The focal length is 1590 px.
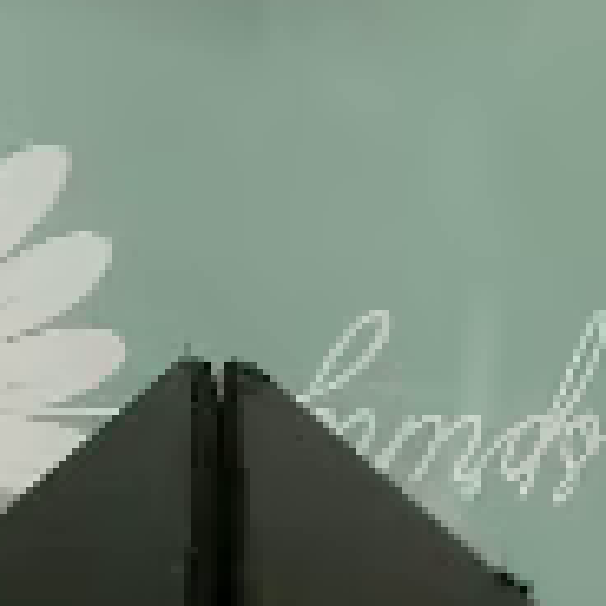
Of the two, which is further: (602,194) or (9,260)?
(602,194)

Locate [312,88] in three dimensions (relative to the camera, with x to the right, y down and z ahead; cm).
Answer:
(0.2, -4.3, 31.4)

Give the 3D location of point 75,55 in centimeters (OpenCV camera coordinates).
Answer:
(-4.1, -4.5, 28.3)

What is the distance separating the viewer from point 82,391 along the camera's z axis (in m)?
0.294

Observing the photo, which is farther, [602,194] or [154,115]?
[602,194]

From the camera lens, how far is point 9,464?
287 mm

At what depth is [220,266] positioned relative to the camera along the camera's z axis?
1.010 ft

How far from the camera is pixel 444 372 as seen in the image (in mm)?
346

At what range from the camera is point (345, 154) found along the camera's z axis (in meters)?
0.321

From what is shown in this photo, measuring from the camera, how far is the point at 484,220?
34.6cm

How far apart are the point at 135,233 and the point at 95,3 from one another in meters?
0.044

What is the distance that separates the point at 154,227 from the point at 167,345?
0.023 meters

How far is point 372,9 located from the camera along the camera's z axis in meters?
0.320

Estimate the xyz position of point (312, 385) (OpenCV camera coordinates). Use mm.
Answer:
(2, 17, 325)

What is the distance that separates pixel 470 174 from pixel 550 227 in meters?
0.027

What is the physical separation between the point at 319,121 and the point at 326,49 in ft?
0.048

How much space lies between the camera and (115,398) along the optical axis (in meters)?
0.298

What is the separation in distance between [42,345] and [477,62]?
4.53 inches

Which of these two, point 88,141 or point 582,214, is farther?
point 582,214

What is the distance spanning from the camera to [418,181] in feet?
1.094

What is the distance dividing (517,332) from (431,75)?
0.207 feet
